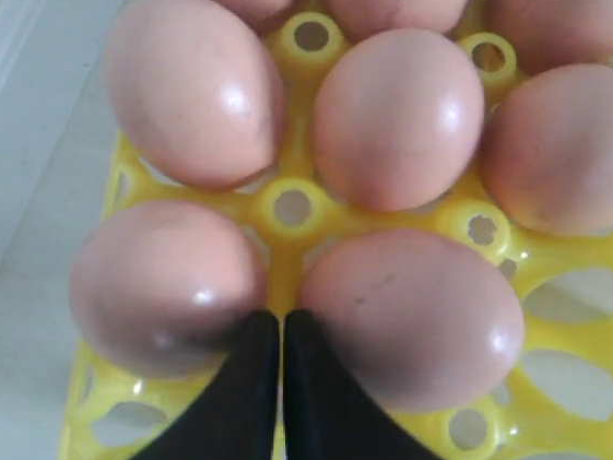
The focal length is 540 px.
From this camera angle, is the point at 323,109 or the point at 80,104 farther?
the point at 80,104

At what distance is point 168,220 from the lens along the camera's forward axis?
0.375ft

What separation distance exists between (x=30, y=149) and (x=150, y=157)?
8.1 centimetres

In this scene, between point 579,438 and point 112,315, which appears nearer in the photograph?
point 112,315

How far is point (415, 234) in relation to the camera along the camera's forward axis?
0.383ft

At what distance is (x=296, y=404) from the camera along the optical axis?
0.091m

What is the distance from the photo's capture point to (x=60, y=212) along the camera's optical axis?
0.577 ft

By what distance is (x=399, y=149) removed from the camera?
0.379 ft

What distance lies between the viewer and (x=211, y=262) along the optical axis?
0.366ft

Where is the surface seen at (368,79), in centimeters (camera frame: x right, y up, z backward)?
(1.4, 3.3, -11.7)

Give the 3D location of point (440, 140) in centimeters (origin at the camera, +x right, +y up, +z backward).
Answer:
(2.9, 1.9, -11.5)

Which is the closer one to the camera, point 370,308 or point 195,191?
point 370,308

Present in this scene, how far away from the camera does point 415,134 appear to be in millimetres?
114

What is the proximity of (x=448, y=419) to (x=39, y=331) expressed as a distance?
123 millimetres

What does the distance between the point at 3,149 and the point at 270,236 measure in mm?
109

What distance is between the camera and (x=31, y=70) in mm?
184

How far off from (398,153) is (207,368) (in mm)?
62
